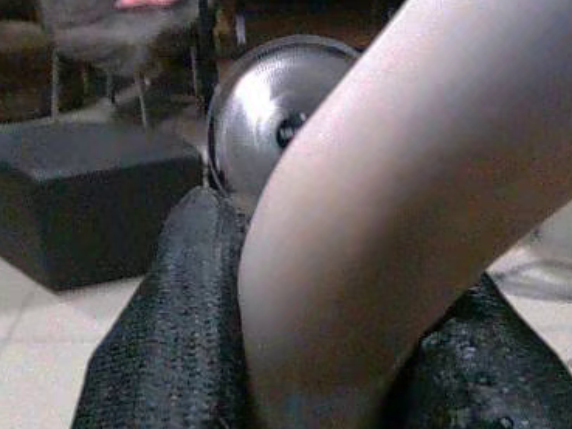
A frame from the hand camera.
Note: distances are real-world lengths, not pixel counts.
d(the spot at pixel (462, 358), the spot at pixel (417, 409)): 8 millimeters.
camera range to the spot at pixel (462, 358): 65 millimeters.
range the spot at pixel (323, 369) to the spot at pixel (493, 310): 20 millimeters.
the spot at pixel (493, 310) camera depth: 70 millimeters.
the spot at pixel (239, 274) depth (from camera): 69 millimeters.
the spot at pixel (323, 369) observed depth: 66 millimeters.
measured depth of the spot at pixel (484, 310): 69 millimeters.
